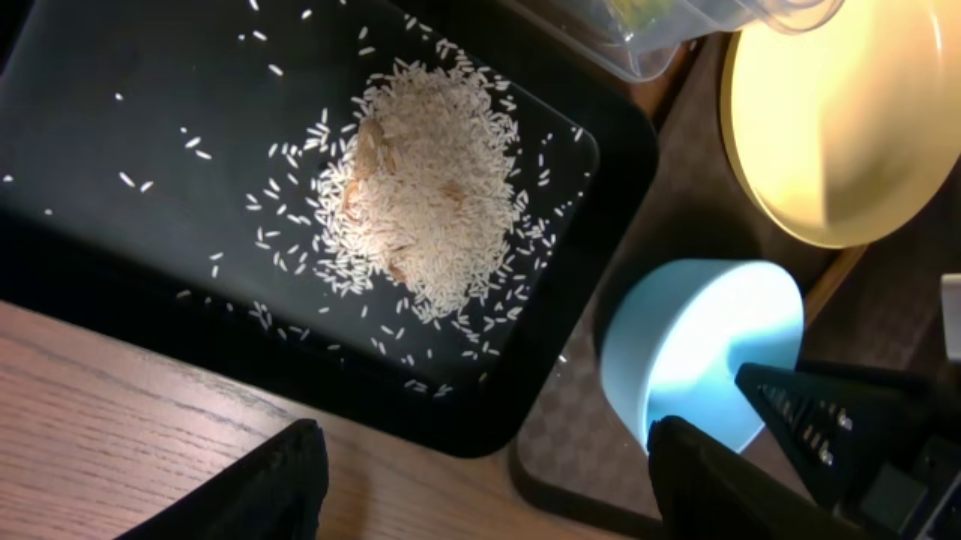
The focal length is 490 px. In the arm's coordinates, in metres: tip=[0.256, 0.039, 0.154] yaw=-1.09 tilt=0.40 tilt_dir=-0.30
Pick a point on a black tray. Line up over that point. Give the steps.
Black tray: at (87, 275)
Where the gripper would land: (391, 281)
Offset right in the picture ≈ -0.133 m
Offset up in the picture ≈ 0.009 m
Picture right, in the arm's axes = (cos(yaw), sin(yaw)) = (cos(-1.09), sin(-1.09)) = (0.462, -0.887)
Picture up, in the arm's axes = (-sin(yaw), cos(yaw)) = (0.887, 0.462)
Move = offset right × picture right + offset up × picture up = -0.133 × (0.462, -0.887) + 0.009 × (0.887, 0.462) = (-0.053, 0.122) m
Goal = tip + move = (0.256, 0.039) + (-0.053, 0.122) = (0.203, 0.161) m
Length of the move = √((-0.053)² + 0.122²) = 0.133 m
Lined up before moving (within 0.02 m)? 0.133 ≥ 0.02, so no
